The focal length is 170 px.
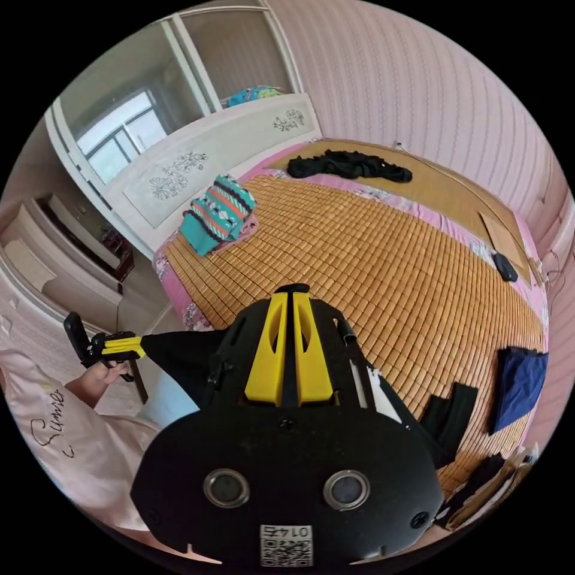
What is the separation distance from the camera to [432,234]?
46.2 centimetres

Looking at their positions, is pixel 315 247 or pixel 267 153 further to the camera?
pixel 267 153

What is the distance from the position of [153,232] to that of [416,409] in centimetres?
136.0

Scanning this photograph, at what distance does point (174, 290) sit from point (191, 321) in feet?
0.715

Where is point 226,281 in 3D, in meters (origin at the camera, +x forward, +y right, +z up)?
(0.555, -0.215, 0.040)

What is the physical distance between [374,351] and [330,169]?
2.903 ft

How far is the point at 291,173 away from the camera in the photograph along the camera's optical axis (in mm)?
812

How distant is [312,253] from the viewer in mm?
531

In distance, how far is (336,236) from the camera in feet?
1.787

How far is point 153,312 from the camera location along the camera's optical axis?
1280 mm

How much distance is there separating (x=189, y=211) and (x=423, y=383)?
0.967m

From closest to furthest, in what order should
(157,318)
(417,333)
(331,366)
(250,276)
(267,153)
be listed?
1. (331,366)
2. (417,333)
3. (250,276)
4. (267,153)
5. (157,318)

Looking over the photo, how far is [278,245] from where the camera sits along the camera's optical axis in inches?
22.75

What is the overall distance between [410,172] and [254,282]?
38.94 inches

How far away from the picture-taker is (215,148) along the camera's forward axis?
738mm

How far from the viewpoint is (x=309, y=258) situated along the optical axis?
20.69 inches

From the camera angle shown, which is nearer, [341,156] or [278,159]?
[341,156]

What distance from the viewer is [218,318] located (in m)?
0.494

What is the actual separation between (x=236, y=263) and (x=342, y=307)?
1.290 feet

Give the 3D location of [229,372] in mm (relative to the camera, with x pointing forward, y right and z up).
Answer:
(65, -25, -34)

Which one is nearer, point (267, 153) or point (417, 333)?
point (417, 333)

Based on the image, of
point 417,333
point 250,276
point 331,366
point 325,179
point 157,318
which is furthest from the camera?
point 157,318

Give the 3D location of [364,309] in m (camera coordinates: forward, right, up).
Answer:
(0.417, 0.202, -0.044)
